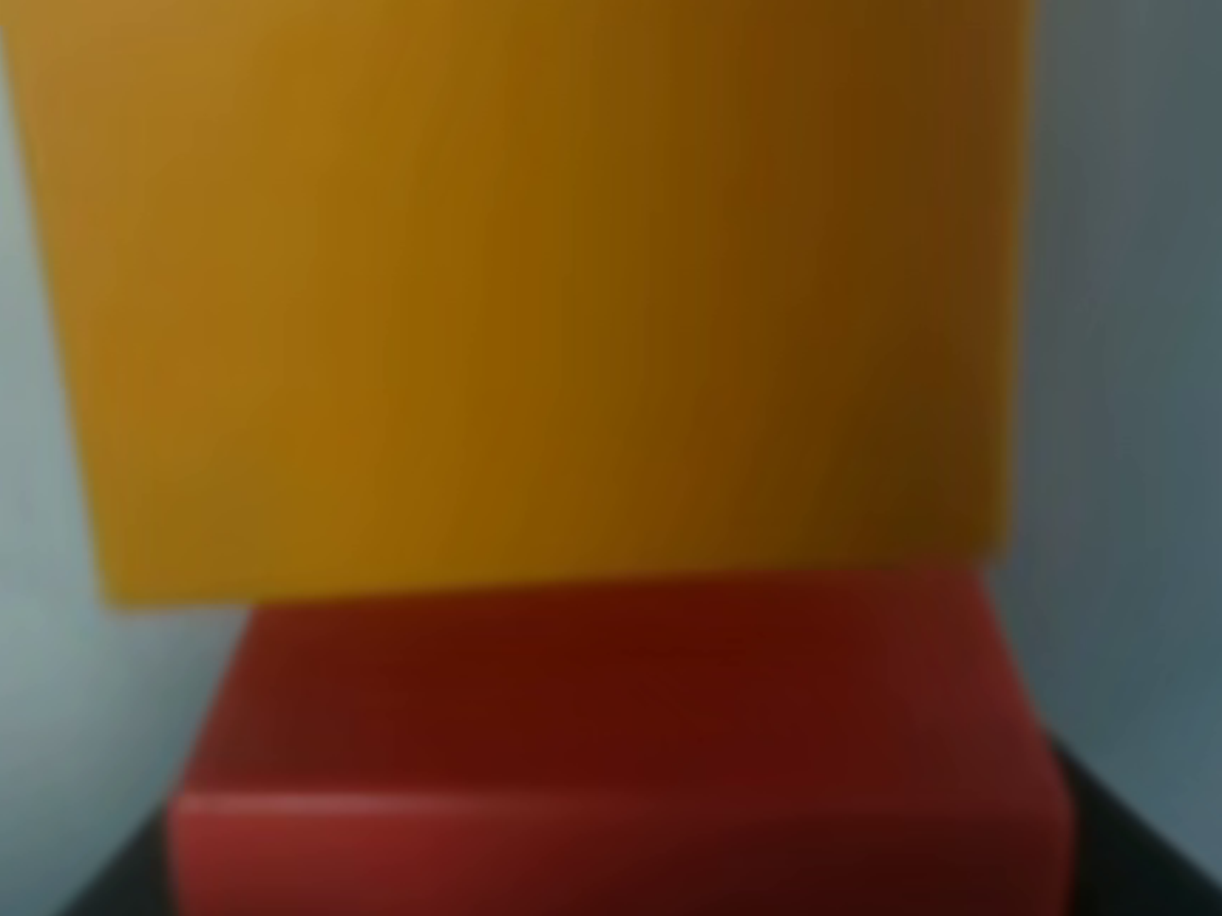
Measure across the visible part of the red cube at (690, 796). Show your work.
Real span ≈ 4.4 cm
Edge pixels: (177, 796), (1067, 796)
Span in pixels = 1067 − 177 = 890 px
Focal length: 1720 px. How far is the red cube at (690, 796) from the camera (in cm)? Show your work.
Distance from the camera = focal length × real span / span in pixels = 1720 × 4.4 / 890 = 8.5 cm
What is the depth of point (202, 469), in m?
0.077
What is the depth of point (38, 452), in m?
0.118
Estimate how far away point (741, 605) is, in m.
0.100
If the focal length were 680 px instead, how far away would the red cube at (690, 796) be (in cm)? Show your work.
Distance from the camera = focal length × real span / span in pixels = 680 × 4.4 / 890 = 3.4 cm
